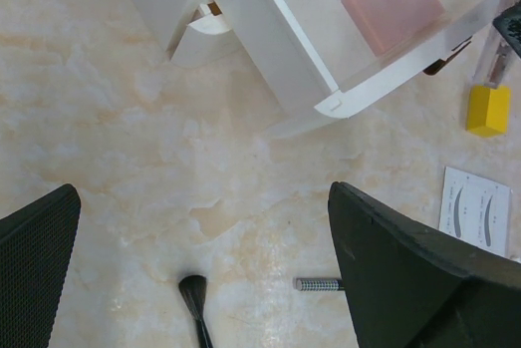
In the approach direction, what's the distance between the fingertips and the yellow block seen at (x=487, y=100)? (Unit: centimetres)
22.7 cm or so.

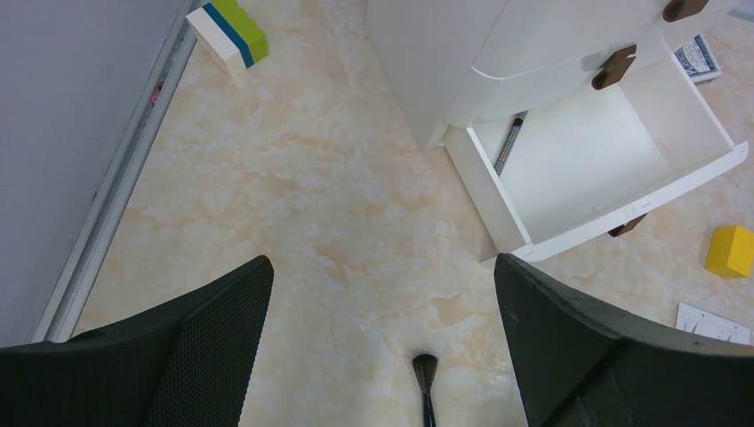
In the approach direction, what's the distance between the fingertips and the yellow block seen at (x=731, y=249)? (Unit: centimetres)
14.5 cm or so.

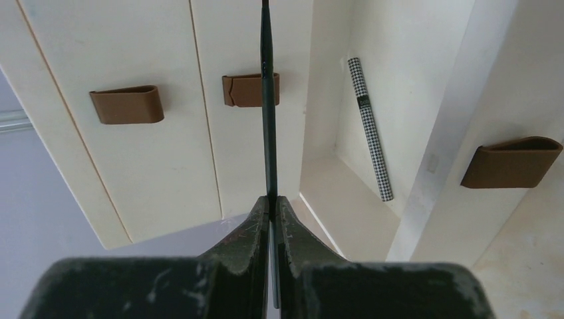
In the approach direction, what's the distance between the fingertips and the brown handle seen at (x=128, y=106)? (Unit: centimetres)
5.1 cm or so.

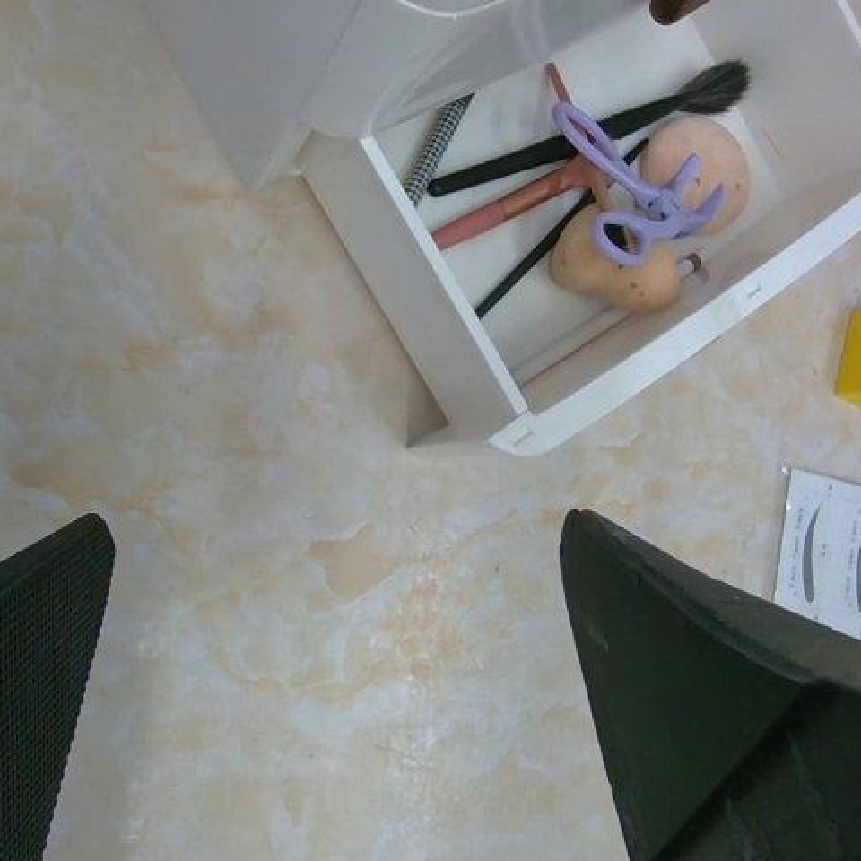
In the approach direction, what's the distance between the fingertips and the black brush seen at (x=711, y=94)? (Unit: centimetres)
28.2 cm or so.

